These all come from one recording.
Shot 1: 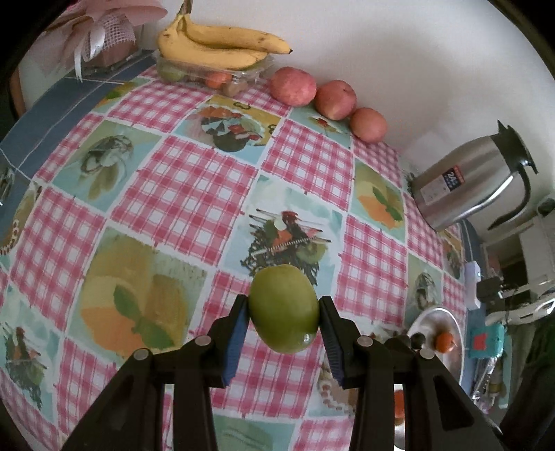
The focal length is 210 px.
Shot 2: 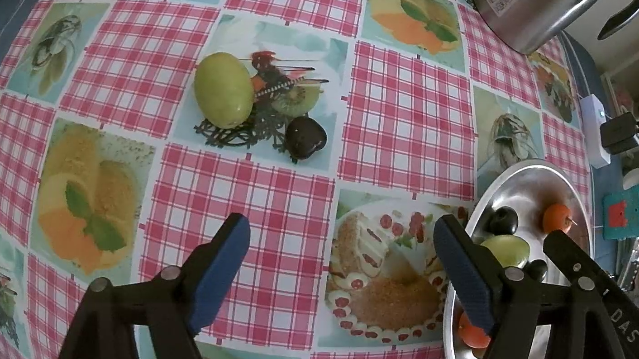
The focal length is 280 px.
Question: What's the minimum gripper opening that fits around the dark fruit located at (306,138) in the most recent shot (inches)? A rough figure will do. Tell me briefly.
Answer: 1 inch

